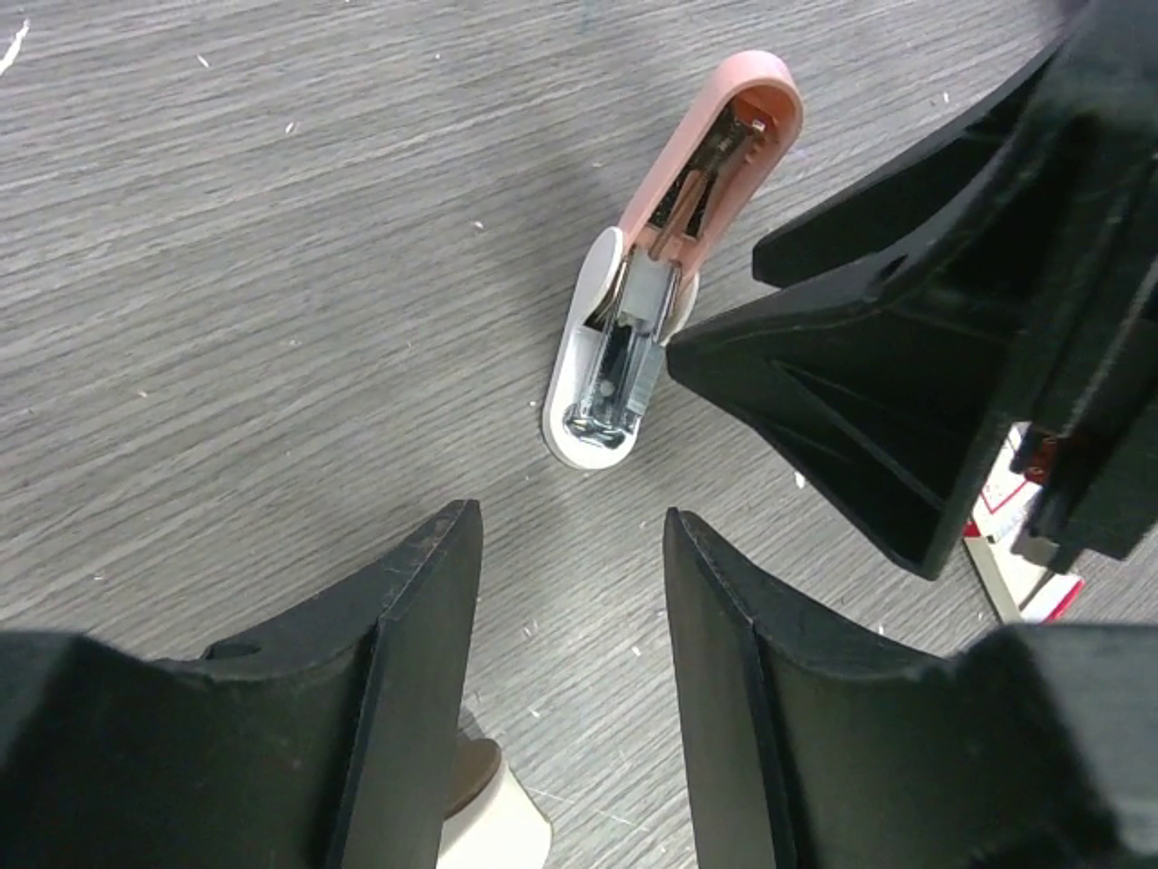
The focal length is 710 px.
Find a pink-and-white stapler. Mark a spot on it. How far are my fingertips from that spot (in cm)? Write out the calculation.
Where the fingertips would meet: pixel (568, 518), depth ≈ 14.9 cm
Pink-and-white stapler: pixel (659, 274), depth ≈ 19.8 cm
Forward = object depth − fingertip depth = 19.8 − 14.9 = 4.9 cm
Right of the fingertips ≈ 2.5 cm
Down from the fingertips ≈ -6.3 cm
Total distance = √(forward² + right² + down²) = √(4.9² + 2.5² + (-6.3)²) = 8.4 cm
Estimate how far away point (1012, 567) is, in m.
0.267
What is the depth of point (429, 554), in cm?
11.0
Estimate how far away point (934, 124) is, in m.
0.279
